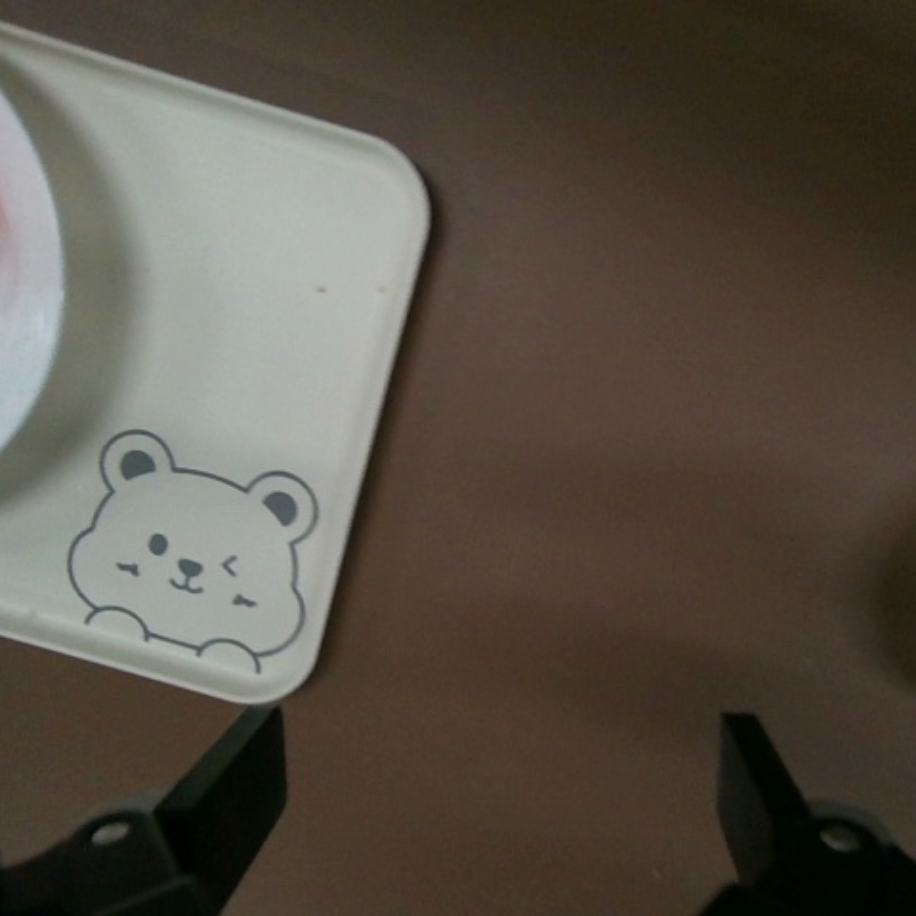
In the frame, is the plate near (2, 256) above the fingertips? Yes
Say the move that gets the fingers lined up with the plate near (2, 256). Left by 23.5 centimeters, up by 13.1 centimeters
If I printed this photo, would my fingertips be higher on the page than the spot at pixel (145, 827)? Yes
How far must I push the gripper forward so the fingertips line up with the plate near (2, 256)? About 18.2 centimeters
